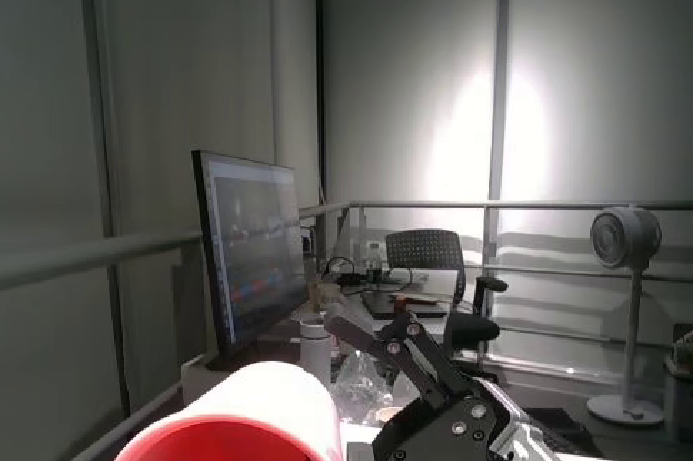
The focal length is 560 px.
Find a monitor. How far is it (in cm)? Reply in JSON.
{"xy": [250, 254], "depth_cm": 117.2}
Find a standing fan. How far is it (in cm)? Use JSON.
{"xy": [626, 239], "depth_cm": 239.5}
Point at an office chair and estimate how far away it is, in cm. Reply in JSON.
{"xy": [427, 261], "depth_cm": 283.6}
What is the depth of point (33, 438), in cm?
106.4
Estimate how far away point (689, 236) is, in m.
2.679
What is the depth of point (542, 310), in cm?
302.7
